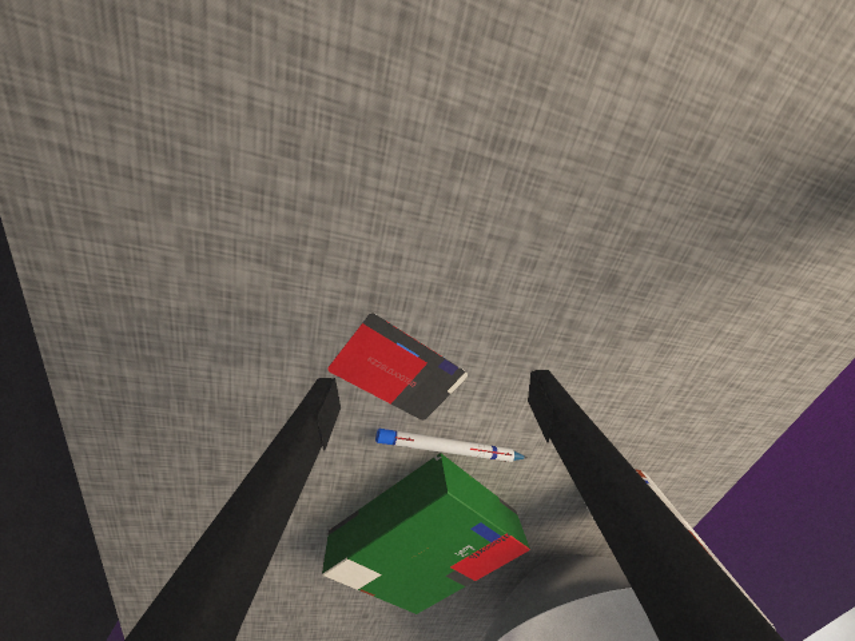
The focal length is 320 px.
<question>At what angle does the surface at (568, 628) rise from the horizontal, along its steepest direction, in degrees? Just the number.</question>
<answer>36</answer>
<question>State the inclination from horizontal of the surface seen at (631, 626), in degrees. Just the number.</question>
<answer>42</answer>
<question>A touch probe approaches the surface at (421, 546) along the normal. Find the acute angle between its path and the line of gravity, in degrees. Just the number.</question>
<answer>0</answer>
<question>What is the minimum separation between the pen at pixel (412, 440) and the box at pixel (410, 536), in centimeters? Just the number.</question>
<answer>0.8</answer>
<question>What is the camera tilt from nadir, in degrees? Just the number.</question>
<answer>27</answer>
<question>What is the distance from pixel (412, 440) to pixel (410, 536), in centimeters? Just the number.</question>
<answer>7.9</answer>
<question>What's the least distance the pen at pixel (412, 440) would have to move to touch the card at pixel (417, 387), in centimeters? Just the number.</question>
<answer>1.3</answer>
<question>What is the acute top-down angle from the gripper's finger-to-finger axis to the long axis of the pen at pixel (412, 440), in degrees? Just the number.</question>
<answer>21</answer>
